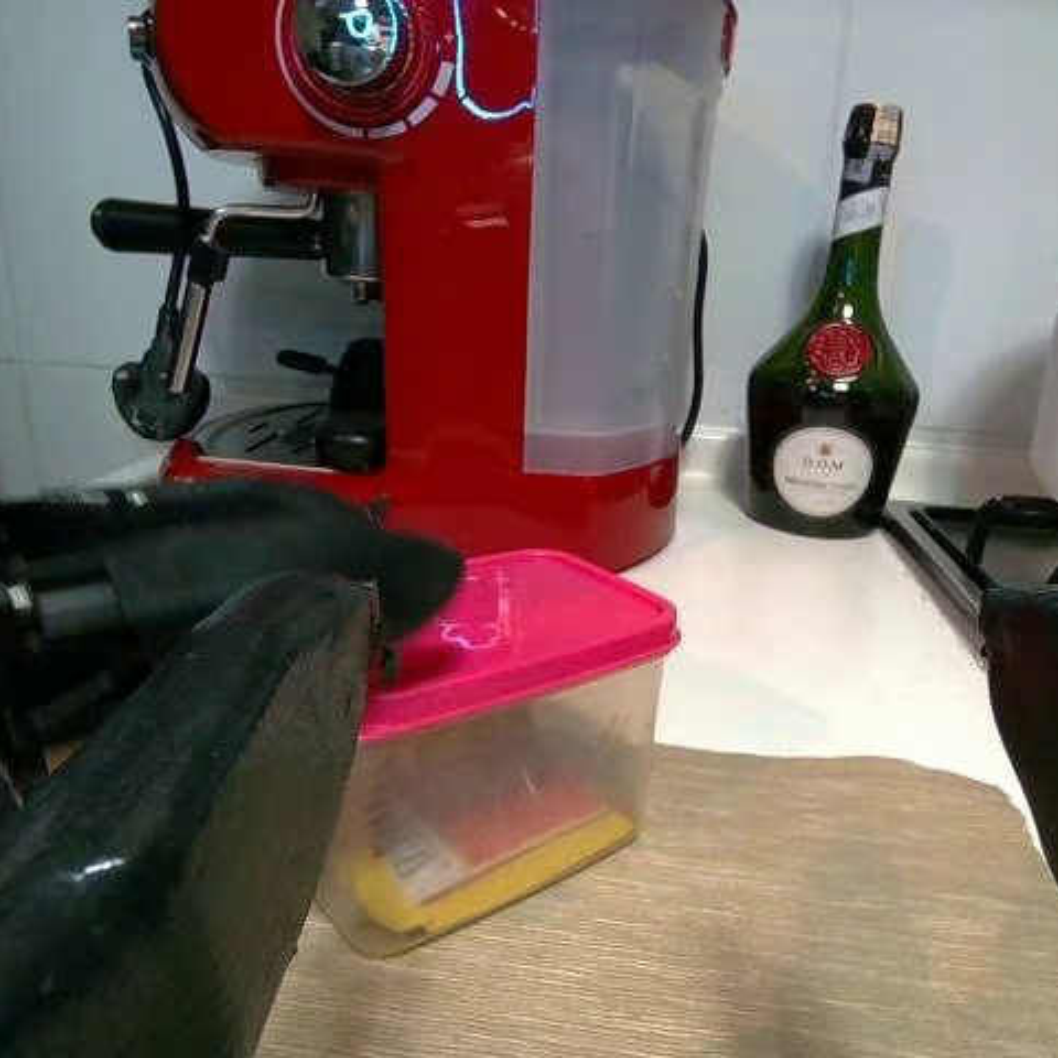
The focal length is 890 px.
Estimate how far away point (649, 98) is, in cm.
37.8
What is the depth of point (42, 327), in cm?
64.6
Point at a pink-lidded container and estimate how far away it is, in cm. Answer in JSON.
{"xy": [514, 710], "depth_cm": 20.1}
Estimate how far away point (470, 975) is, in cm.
19.1
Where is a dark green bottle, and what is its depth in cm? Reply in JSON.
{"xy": [832, 395], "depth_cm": 50.4}
